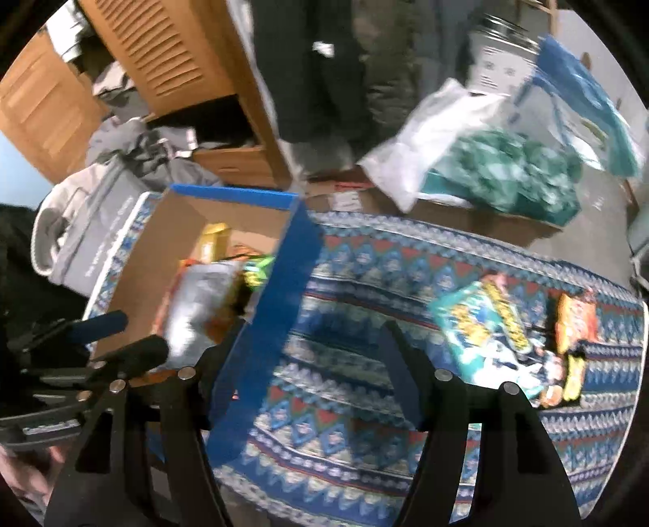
Question: which one closer to camera, point (x=240, y=138) or point (x=378, y=295)?
Answer: Of point (x=240, y=138) and point (x=378, y=295), the camera is closer to point (x=378, y=295).

Question: Tell me which of point (x=252, y=361) and point (x=175, y=235) is more distant from the lens.
Answer: Of point (x=252, y=361) and point (x=175, y=235), the more remote from the camera is point (x=175, y=235).

Question: I want to know how far point (x=375, y=449) is from the camera. (in cm)
Answer: Along the camera's viewing axis, point (x=375, y=449) is 21.1 cm out.

Question: Point (x=240, y=138) is how far from point (x=252, y=361)? (in cm)
Answer: In the real scene, point (x=252, y=361) and point (x=240, y=138) are separated by 95.9 cm, point to point.

Question: Give me the depth of point (x=333, y=435). (in cm)
Answer: The image puts point (x=333, y=435) at a depth of 22.2 cm.

Question: How far does the camera sit from point (x=276, y=331)? (in cm)
Answer: Measured from the camera, point (x=276, y=331) is 25.5 cm away.

